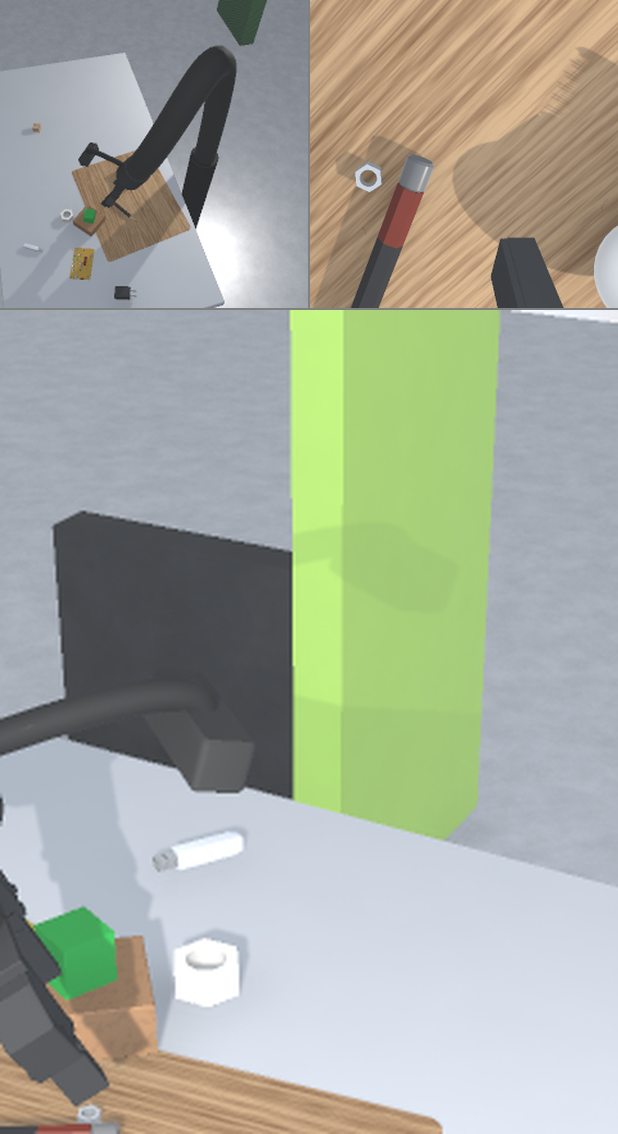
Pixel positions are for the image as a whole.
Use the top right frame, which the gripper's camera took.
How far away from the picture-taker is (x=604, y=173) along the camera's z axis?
0.20 metres

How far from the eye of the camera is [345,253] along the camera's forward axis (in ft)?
0.63

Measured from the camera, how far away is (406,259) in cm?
19.5

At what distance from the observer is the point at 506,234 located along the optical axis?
19.7cm

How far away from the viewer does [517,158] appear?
7.51 inches

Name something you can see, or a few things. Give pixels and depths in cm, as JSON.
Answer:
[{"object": "pencil", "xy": [379, 269], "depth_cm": 18.4}, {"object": "nut", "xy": [365, 184], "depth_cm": 18.4}]

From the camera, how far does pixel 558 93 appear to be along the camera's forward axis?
7.36 inches
